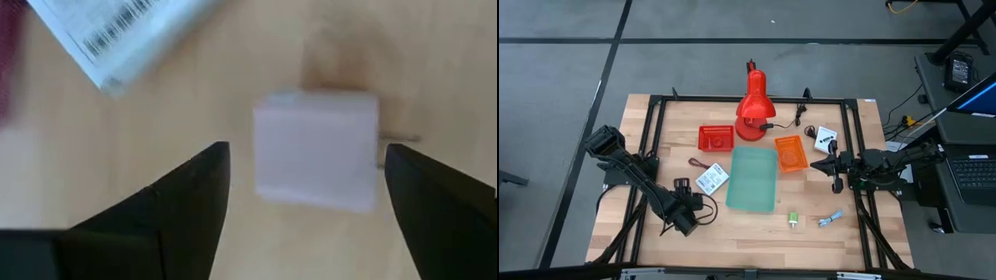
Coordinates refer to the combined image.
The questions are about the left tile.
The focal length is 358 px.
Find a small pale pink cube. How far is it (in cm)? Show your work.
Location: (315, 149)
Opposite edges: (255, 147), (377, 152)
Apparent size = √((377 − 255)² + (152 − 147)²) = 122 px
True size ≈ 3.8 cm
Distance = focal length × true size ÷ apparent size = 358 × 3.8 ÷ 122 = 11.2 cm
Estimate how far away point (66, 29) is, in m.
0.138
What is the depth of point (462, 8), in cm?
12.4
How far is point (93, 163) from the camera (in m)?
0.178
